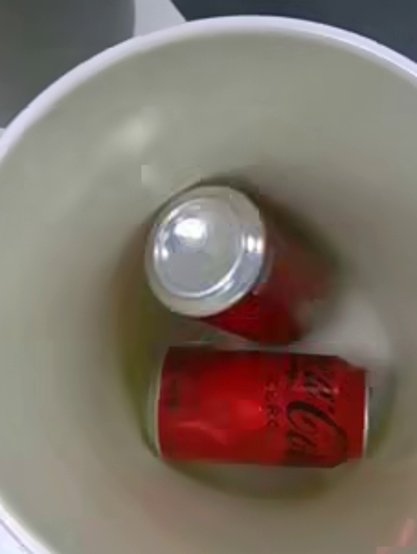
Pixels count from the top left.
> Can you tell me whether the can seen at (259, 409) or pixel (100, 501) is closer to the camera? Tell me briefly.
Pixel (100, 501).
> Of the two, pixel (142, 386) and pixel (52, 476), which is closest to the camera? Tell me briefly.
Pixel (52, 476) is closest.
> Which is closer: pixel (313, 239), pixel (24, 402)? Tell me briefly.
Pixel (24, 402) is nearer the lens.
